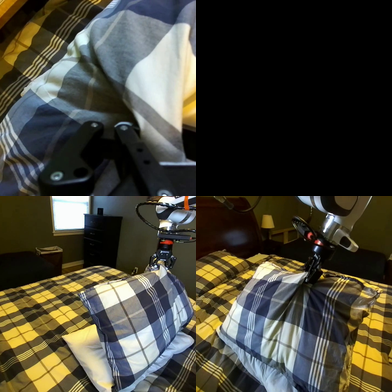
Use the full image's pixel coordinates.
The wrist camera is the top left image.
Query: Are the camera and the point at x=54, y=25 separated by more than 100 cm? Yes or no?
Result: No
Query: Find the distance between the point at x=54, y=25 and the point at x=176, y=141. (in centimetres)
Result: 60.1
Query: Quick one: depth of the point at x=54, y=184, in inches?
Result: 3.2
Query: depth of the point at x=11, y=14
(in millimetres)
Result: 564
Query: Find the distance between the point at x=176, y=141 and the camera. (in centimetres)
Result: 11.3
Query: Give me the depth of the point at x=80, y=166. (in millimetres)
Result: 93
